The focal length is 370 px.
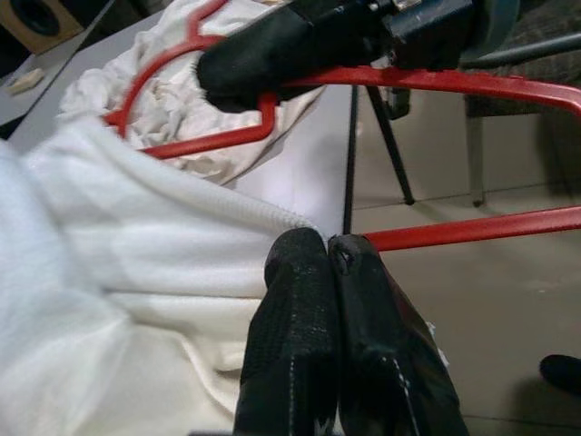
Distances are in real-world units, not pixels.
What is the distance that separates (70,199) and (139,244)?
2.9 cm

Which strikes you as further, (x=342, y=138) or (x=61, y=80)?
(x=61, y=80)

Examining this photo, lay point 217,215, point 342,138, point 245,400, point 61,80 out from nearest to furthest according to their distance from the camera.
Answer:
point 245,400 → point 217,215 → point 342,138 → point 61,80

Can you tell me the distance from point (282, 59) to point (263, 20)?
0.02 metres

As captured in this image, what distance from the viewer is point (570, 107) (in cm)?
11.6

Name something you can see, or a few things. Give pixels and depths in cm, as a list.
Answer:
- white garment (137, 255): 11.9 cm

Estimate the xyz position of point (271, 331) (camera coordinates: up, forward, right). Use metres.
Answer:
(-0.019, 0.061, -0.004)

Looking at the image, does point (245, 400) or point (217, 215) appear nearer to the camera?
point (245, 400)

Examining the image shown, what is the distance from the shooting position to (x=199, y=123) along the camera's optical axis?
387 millimetres

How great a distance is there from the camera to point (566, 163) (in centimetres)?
93.0

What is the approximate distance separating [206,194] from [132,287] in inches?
1.61

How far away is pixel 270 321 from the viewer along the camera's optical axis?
0.06 m

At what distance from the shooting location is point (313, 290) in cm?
6.7

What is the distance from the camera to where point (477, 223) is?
0.11 meters

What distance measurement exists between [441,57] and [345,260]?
0.10 metres

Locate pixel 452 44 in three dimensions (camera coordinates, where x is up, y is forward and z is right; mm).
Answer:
(64, 133, 59)

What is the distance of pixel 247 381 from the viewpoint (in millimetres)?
57

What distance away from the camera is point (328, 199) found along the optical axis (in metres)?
0.28
